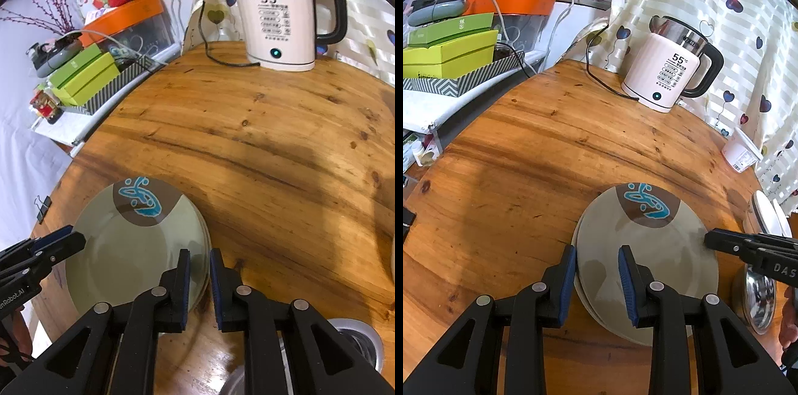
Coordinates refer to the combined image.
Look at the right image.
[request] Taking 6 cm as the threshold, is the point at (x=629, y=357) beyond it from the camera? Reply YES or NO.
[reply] YES.
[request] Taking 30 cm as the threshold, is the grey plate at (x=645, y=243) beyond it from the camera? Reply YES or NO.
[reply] NO.
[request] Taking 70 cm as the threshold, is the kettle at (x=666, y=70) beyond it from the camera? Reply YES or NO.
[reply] NO.
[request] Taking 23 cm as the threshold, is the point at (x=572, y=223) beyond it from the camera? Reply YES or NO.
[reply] NO.
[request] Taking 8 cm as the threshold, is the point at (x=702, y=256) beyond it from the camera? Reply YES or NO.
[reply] YES.
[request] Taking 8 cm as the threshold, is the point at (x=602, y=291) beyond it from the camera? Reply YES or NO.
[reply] YES.
